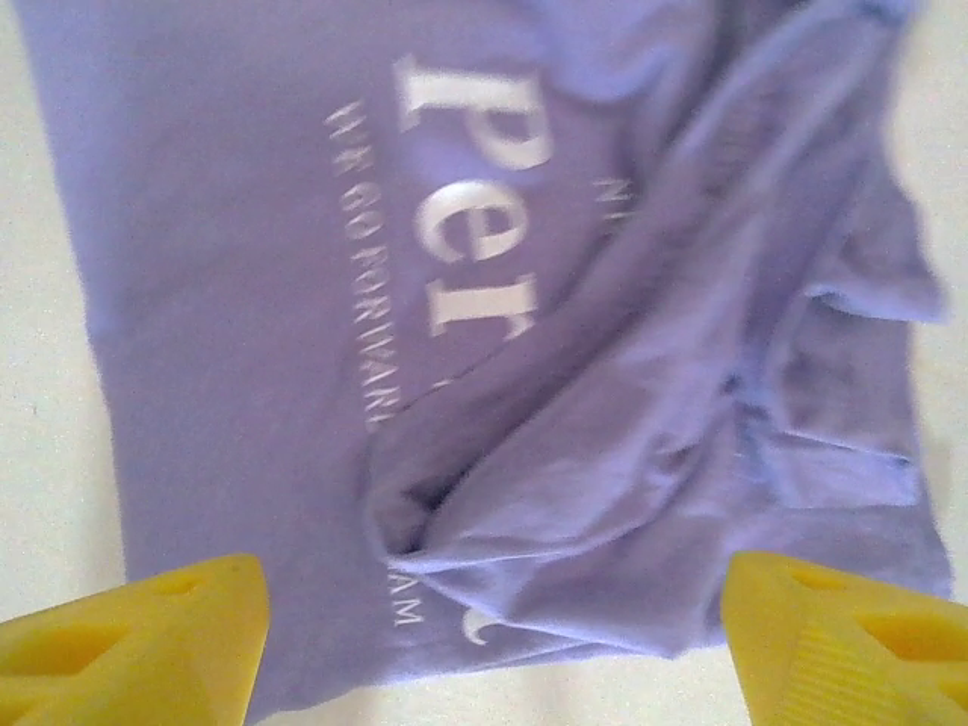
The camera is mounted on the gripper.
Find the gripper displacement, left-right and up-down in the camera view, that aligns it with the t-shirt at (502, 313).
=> Right: 0.003 meters and up: 0.005 meters.
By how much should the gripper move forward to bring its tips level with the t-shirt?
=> 0.105 meters.
